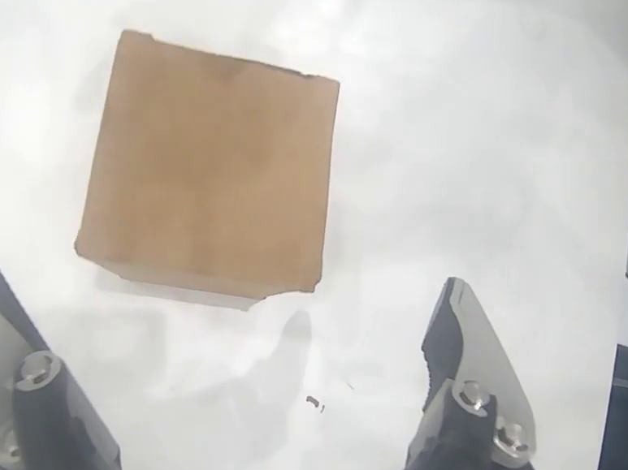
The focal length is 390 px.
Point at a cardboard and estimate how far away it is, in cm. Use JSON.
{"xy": [210, 177], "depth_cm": 13.3}
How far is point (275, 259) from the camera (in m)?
0.135
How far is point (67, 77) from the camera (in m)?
0.210
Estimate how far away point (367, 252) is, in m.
0.234
